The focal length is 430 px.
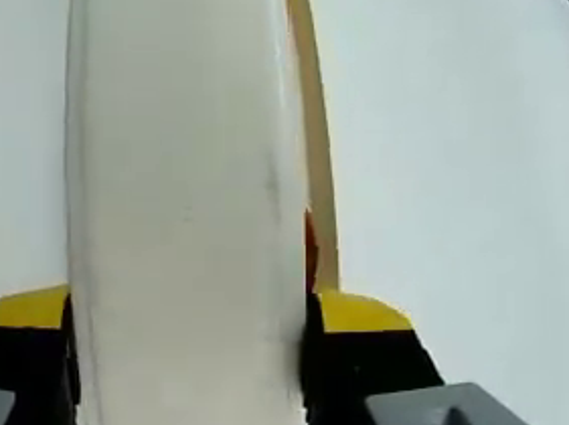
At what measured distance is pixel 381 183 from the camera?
240 mm

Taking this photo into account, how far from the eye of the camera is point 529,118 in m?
0.304

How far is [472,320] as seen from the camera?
24.0cm

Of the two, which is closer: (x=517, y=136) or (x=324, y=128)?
(x=324, y=128)

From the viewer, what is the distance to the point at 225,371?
0.096 metres

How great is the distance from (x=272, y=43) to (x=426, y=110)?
7.49 inches

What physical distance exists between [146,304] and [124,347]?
0.038 ft

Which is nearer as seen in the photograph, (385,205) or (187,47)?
(187,47)

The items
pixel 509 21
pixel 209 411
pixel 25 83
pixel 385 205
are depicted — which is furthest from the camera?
pixel 509 21

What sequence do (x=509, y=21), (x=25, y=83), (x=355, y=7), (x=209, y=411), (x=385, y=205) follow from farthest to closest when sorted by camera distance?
(x=509, y=21) > (x=355, y=7) > (x=385, y=205) > (x=25, y=83) > (x=209, y=411)

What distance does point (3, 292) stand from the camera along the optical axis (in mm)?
163

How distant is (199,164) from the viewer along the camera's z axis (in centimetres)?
10.0

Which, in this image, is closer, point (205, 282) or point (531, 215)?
point (205, 282)

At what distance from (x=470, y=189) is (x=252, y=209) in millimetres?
205

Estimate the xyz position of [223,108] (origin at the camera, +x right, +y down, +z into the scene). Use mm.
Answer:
(-15, -25, 101)

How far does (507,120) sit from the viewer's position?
11.53 inches

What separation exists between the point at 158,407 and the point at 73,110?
0.249 ft

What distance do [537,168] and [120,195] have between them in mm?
308

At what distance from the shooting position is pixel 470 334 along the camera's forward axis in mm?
237

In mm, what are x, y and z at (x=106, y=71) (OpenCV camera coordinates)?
(-42, -33, 92)

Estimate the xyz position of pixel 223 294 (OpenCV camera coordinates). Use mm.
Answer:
(-13, 19, 99)

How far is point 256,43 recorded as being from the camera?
102 millimetres

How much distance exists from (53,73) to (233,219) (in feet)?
0.521
